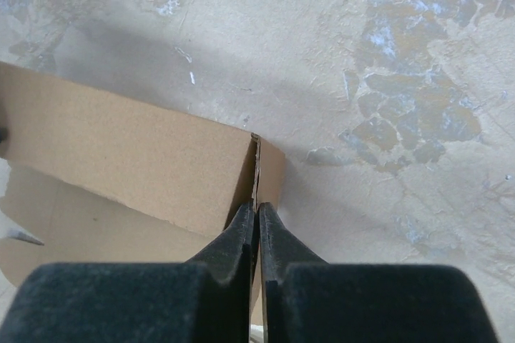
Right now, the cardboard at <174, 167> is forty-two millimetres from the gripper tips.
